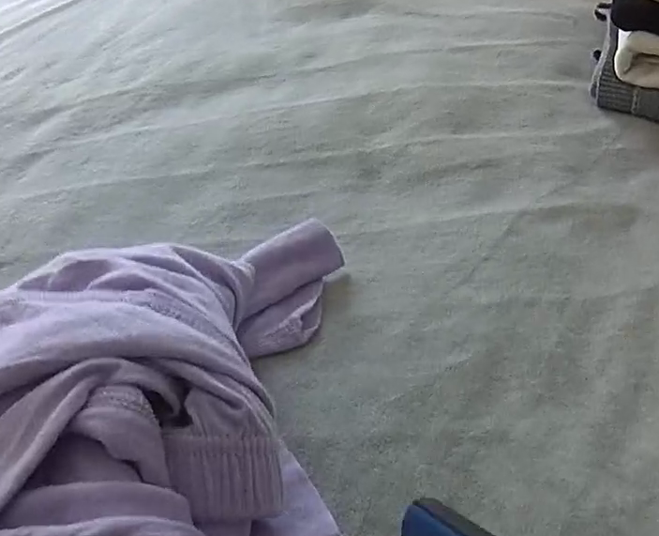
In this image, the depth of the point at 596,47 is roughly 43.1 cm.
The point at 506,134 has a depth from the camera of 35.7 cm.
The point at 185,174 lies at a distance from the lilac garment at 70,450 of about 21.0 cm.
